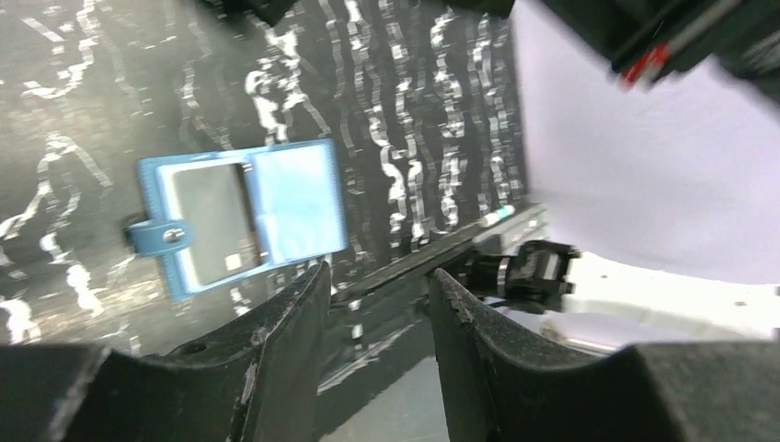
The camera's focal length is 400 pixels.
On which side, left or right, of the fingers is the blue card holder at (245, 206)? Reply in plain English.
Confirmed: left.
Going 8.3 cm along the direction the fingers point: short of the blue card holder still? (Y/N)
Y
